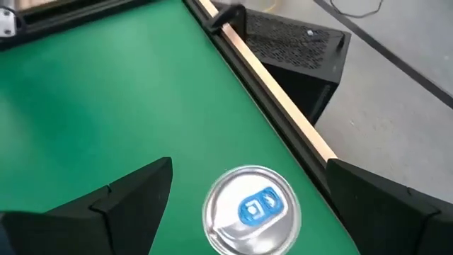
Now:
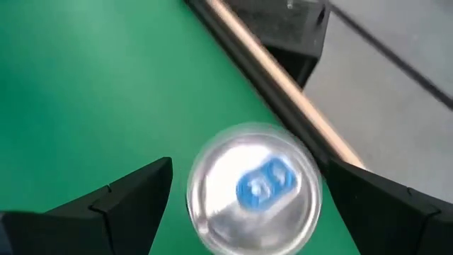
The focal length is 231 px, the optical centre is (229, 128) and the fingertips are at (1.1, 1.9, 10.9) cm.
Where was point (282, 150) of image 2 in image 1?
[275, 181]
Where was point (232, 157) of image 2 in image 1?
[237, 184]
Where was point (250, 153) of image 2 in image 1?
[250, 181]
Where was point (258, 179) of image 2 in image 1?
[254, 202]
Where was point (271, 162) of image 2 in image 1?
[265, 190]
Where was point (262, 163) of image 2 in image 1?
[258, 190]
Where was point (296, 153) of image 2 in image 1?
[285, 184]
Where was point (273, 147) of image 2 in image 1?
[268, 179]
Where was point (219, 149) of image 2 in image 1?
[228, 177]
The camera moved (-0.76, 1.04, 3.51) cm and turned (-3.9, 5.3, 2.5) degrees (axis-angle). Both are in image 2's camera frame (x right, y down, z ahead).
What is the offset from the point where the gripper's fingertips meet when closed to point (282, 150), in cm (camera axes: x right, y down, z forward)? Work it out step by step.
Match in image 1: (275, 181)
Lens distortion: small
With the camera's turn undone = (275, 181) rotated by (3.9, -5.3, -2.5) degrees = (255, 163)
Parallax in x = 255 - 282 = -27 px
Pixels from centre = 255 - 229 = 26 px
Depth = (focal length * move right - pixels from centre * move ahead) / parallax = (231 * (-0.76) - 26 * 3.51) / (-27) = (-175.56 - 91.26) / (-27) = -266.82 / (-27) = 9.9 cm
Right of the camera = (x - centre x) * depth / focal length = (282 - 229) * 9.9 / 231 = 2.3 cm
Down from the camera = (y - centre y) * depth / focal length = (150 - 128) * 9.9 / 231 = 0.9 cm
Offset = (right, down, depth) - fingertips = (2.3, 0.9, 9.9) - (1.1, 1.9, 10.9) = (1.2, -1.0, -1.0) cm
If I closed now, would that point be between the fingertips? maybe
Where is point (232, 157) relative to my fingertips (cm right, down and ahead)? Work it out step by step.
Match in image 1: (237, 184)
Lens distortion: small
With the camera's turn undone = (237, 184) rotated by (3.9, -5.3, -2.5) degrees = (218, 168)
Parallax in x = 218 - 232 = -14 px
Pixels from centre = 218 - 229 = -11 px
Depth = (focal length * move right - pixels from centre * move ahead) / parallax = (231 * (-0.76) - (-11) * 3.51) / (-14) = (-175.56 - (-38.61)) / (-14) = -136.95 / (-14) = 9.8 cm
Right of the camera = (x - centre x) * depth / focal length = (232 - 229) * 9.8 / 231 = 0.1 cm
Down from the camera = (y - centre y) * depth / focal length = (157 - 128) * 9.8 / 231 = 1.2 cm
Offset = (right, down, depth) - fingertips = (0.1, 1.2, 9.8) - (1.1, 1.9, 10.9) = (-1.0, -0.7, -1.1) cm
If I closed now, would that point be between the fingertips? yes
